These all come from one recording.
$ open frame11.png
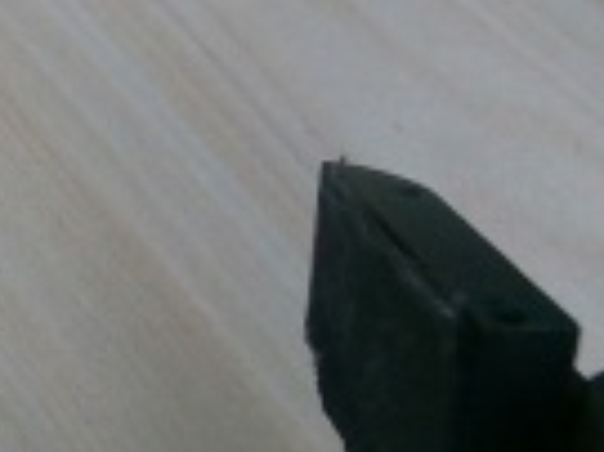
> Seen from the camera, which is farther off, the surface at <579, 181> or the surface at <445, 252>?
surface at <579, 181>
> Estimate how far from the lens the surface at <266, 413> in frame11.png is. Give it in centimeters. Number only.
17.8
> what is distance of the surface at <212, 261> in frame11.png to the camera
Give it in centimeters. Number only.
18.4
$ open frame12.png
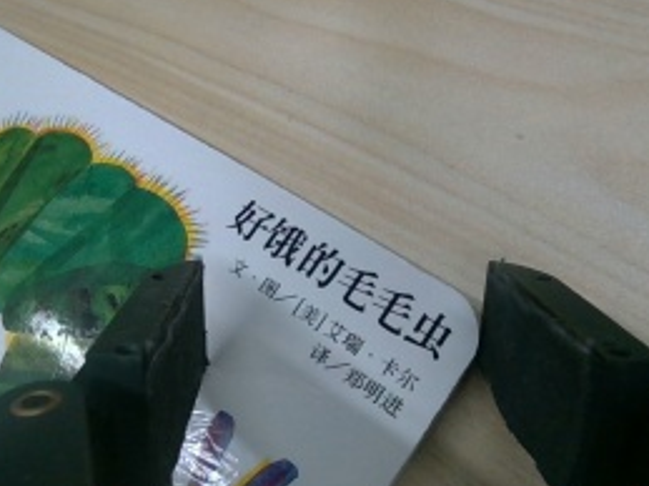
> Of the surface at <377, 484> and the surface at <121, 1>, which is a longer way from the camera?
surface at <121, 1>
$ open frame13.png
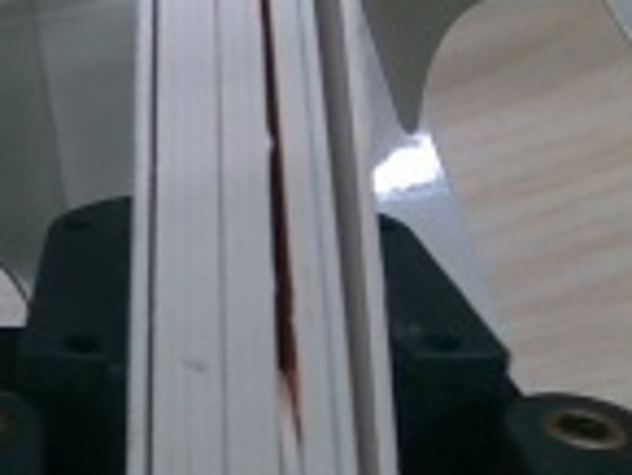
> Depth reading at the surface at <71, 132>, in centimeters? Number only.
21.7
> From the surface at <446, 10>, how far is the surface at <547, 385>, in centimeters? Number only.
8.2
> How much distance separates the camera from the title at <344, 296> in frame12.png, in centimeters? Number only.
10.0
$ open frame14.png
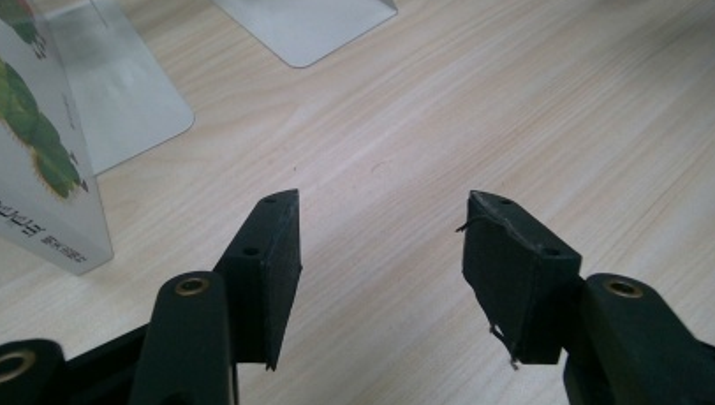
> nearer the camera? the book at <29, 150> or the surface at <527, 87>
book at <29, 150>
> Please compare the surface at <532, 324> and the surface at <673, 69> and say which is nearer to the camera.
surface at <532, 324>
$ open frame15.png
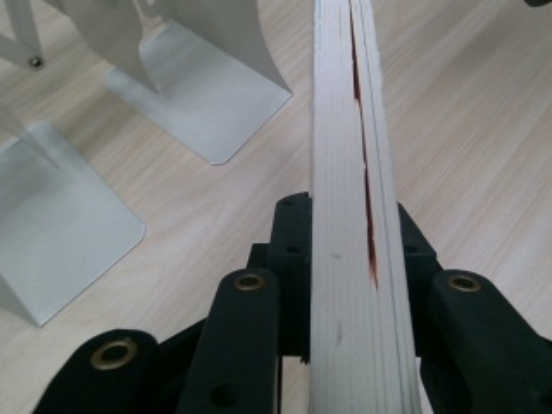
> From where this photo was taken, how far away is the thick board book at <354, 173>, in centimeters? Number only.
8.5
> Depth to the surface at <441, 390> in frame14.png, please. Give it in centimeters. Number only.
14.6
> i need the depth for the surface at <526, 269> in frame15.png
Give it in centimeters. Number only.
22.4
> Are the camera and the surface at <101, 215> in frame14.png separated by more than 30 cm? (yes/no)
no
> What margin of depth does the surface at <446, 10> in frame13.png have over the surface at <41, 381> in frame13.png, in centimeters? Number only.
8.7
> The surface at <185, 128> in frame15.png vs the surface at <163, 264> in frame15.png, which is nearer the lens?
surface at <163, 264> in frame15.png
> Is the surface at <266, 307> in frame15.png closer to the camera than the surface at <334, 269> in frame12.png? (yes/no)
yes
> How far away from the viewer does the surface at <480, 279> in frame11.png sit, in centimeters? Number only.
8.2
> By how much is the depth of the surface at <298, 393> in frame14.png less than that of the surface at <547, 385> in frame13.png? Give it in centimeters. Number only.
5.9
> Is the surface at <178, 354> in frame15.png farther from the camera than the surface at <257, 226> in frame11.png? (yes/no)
no
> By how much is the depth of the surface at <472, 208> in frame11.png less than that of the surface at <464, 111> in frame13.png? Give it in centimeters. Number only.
3.6
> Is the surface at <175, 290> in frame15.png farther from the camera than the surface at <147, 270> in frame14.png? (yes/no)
yes
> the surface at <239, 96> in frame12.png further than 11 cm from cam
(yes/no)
yes
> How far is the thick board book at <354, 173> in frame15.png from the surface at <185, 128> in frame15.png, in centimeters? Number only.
22.8
